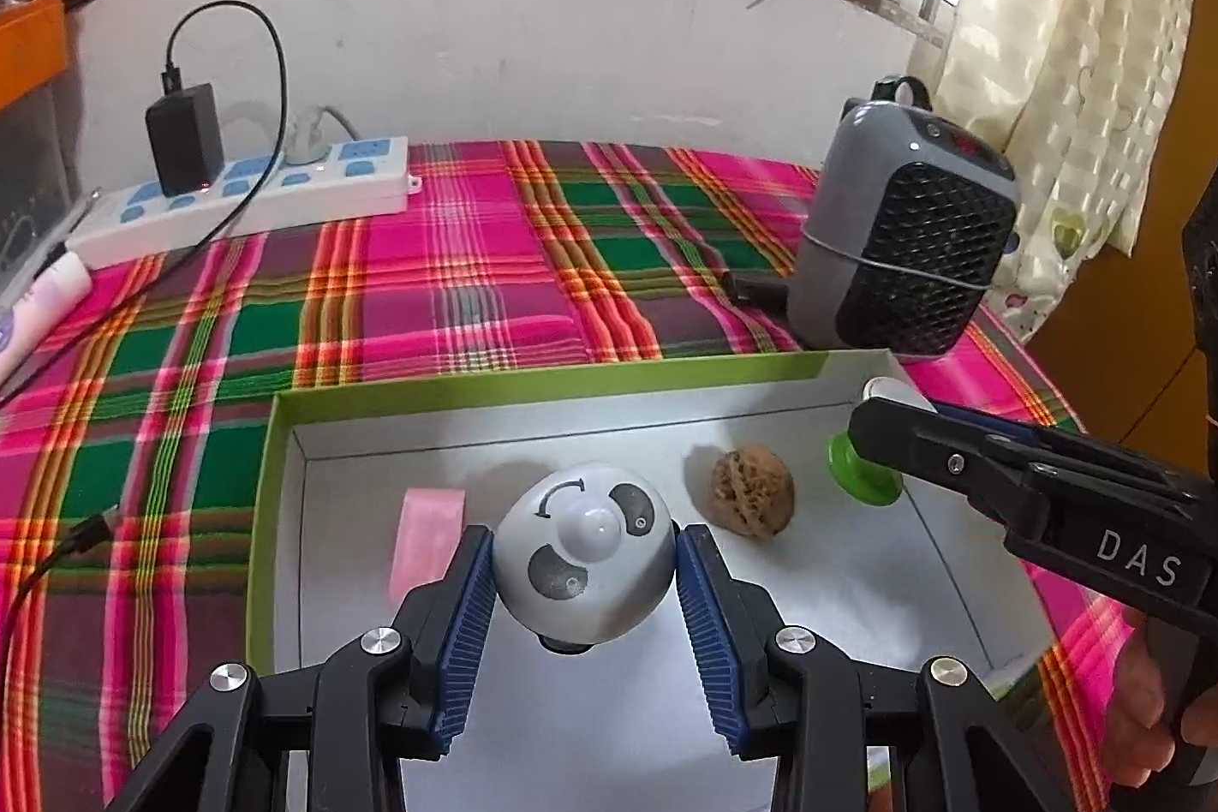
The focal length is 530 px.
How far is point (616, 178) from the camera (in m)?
0.362
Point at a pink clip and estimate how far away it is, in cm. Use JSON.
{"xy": [428, 539], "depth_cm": 13.2}
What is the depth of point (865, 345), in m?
0.229
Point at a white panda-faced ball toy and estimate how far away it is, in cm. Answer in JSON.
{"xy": [584, 552], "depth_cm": 10.8}
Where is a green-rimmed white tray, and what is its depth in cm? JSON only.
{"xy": [278, 423], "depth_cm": 14.0}
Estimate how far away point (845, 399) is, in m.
0.223
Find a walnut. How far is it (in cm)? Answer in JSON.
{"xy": [754, 492], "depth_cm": 15.7}
